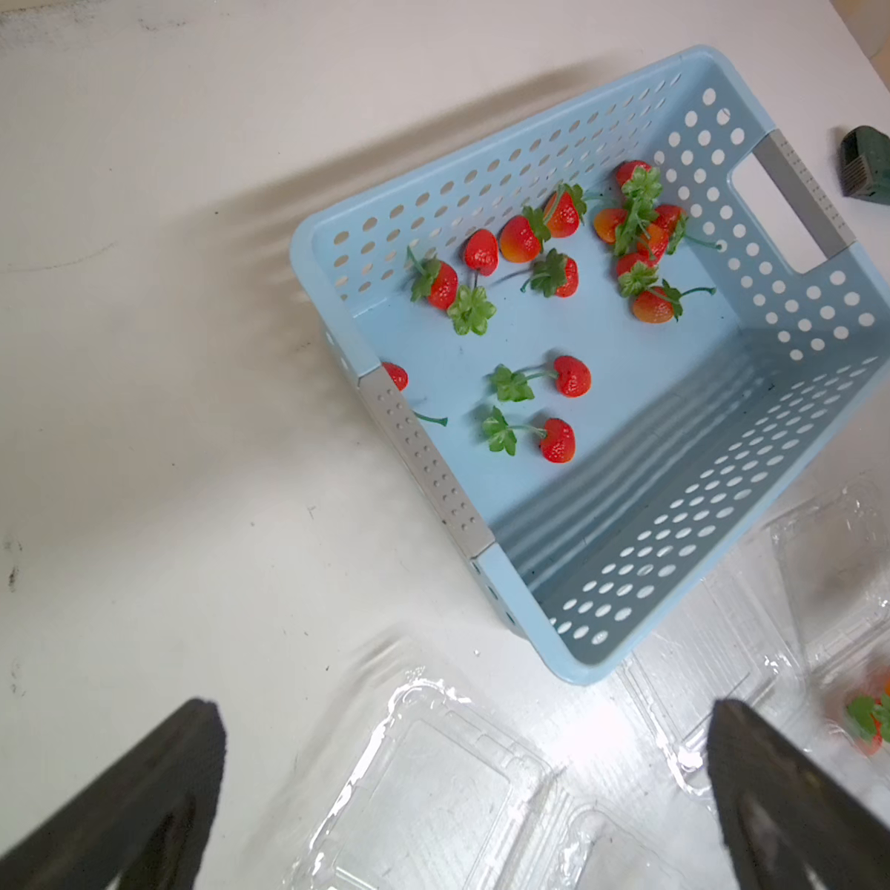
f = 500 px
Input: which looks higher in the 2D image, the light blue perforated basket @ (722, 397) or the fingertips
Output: the light blue perforated basket @ (722, 397)
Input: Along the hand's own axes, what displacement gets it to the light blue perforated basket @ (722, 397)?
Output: 17.8cm right / 4.2cm down / 25.8cm forward
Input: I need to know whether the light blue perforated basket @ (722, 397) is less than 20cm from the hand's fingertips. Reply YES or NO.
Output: NO
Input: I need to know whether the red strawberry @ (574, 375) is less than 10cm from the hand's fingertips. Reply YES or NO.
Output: NO
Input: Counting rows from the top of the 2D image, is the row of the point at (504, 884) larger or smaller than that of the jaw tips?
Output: larger
